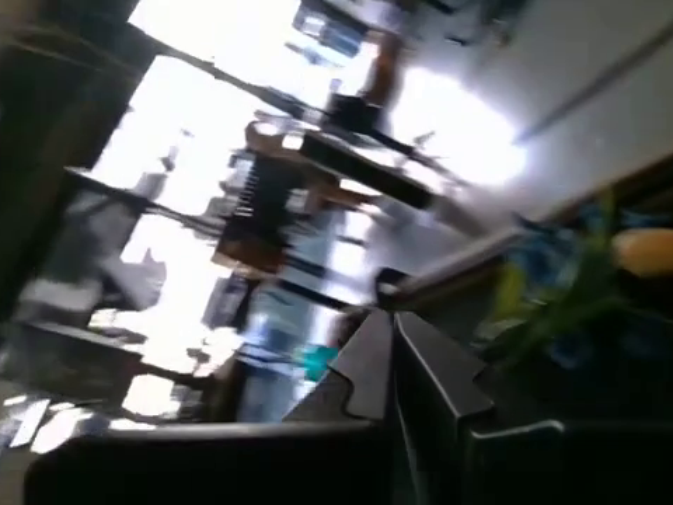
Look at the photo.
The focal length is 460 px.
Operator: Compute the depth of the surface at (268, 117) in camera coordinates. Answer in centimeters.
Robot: 377.8 cm.
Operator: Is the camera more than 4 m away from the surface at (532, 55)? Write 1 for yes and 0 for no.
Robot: 0
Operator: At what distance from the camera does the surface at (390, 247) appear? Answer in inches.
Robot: 129.0 in.
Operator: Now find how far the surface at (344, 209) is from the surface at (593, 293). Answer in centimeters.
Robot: 340.0 cm.
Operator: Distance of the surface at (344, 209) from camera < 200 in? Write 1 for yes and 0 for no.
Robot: 1
